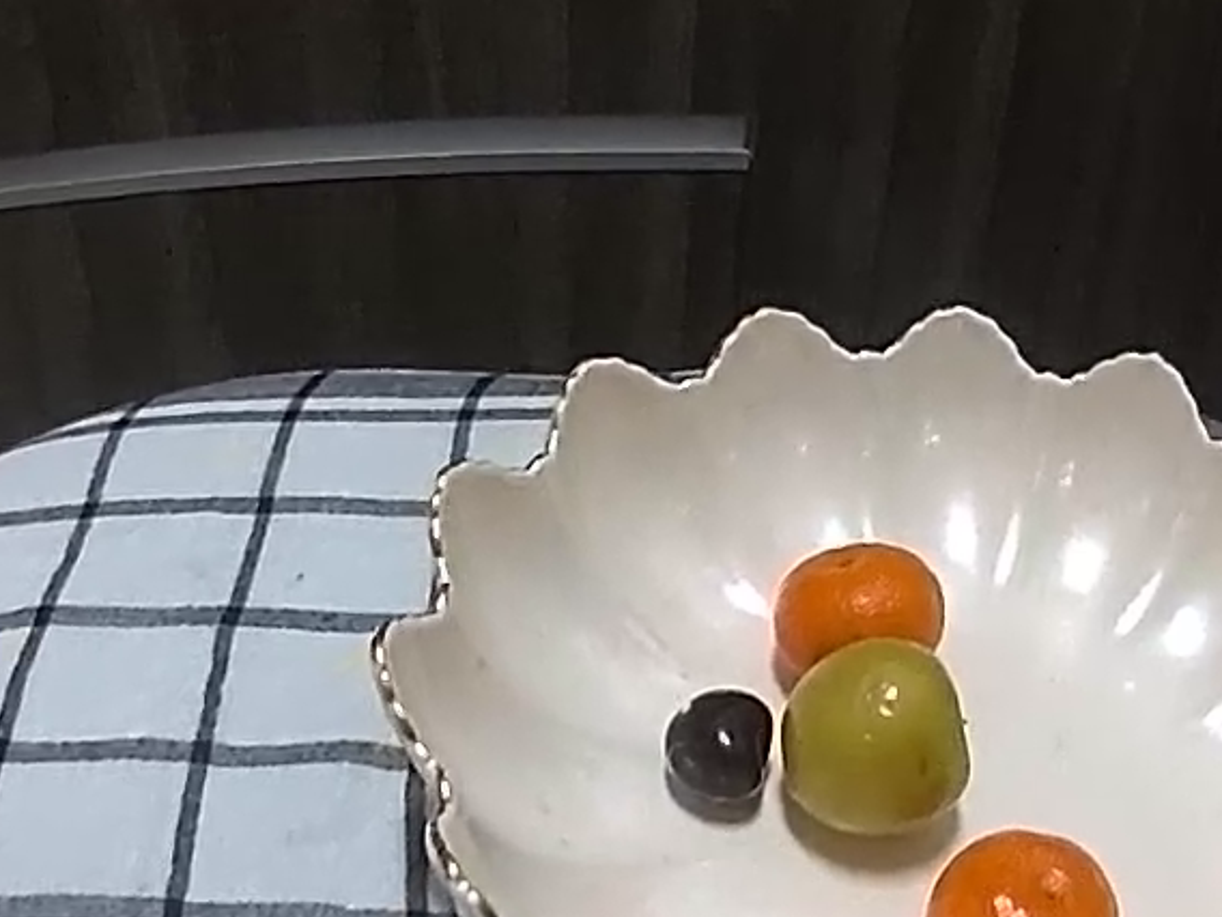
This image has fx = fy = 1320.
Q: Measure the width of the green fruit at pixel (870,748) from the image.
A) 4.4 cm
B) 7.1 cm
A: A
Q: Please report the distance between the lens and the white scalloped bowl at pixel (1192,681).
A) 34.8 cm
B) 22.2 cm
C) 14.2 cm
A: A
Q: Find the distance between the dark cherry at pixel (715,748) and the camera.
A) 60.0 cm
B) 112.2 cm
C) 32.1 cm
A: C
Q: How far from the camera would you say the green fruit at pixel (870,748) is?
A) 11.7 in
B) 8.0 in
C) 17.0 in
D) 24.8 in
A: A
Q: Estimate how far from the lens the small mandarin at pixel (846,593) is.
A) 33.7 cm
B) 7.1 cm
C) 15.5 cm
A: A
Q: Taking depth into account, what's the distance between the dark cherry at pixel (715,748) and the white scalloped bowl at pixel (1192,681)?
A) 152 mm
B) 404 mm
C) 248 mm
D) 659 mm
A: A
